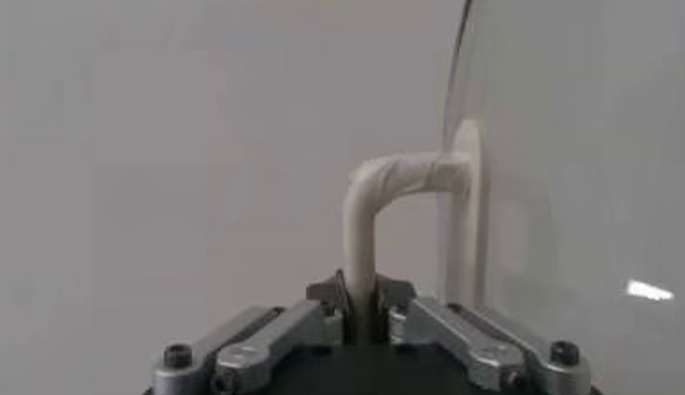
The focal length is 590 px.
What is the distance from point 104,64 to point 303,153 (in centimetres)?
20.7

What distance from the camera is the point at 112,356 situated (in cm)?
59.9

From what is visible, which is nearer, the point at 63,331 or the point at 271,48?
the point at 271,48

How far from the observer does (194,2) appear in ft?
1.667

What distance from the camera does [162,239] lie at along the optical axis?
1.849 ft

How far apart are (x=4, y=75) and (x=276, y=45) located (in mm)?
276

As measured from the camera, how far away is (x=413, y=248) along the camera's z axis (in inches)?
21.02

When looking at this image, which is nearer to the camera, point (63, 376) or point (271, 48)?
point (271, 48)

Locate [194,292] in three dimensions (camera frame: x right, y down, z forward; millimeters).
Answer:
(-144, 91, 571)

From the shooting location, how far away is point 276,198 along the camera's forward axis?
0.537m

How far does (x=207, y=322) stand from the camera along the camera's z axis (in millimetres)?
574

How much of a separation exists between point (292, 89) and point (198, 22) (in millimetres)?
106

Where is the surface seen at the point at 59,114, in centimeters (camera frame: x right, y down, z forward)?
(-27.4, -8.0, 55.1)

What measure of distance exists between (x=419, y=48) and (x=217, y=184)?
220 millimetres

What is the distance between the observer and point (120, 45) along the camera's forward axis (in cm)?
52.7

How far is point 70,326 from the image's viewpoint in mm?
599
